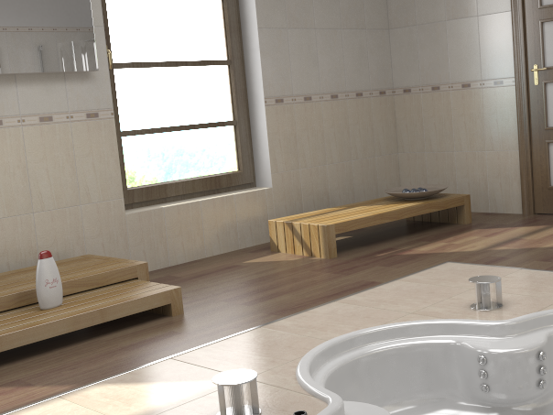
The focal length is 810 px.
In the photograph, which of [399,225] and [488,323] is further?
[399,225]

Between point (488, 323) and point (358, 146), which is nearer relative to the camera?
point (488, 323)

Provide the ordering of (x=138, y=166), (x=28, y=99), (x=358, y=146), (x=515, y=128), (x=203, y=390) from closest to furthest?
1. (x=203, y=390)
2. (x=28, y=99)
3. (x=138, y=166)
4. (x=515, y=128)
5. (x=358, y=146)

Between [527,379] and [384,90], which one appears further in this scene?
[384,90]

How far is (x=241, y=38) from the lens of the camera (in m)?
6.08

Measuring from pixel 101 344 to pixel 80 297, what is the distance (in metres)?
0.47

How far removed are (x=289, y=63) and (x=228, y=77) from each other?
498 mm

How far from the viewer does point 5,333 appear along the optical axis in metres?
3.56

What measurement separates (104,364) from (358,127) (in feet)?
12.4

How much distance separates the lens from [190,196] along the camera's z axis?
5.82 m

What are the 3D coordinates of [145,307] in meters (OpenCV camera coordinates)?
(-0.63, 0.48, 4.02)

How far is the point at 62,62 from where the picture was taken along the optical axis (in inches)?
190

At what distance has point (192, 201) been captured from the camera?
18.5ft

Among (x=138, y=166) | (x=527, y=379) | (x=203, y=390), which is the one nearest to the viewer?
(x=203, y=390)

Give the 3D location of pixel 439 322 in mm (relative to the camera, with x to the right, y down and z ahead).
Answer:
(705, 501, 3484)

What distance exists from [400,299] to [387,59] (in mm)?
3430

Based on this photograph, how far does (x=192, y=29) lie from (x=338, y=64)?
52.0 inches

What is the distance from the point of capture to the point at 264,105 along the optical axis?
19.8 ft

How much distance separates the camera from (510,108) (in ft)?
20.3

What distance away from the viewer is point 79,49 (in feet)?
16.1

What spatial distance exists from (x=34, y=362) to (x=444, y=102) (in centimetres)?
420

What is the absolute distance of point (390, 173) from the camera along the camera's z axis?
276 inches

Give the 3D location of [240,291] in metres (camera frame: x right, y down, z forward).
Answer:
(-0.20, 0.47, 4.53)
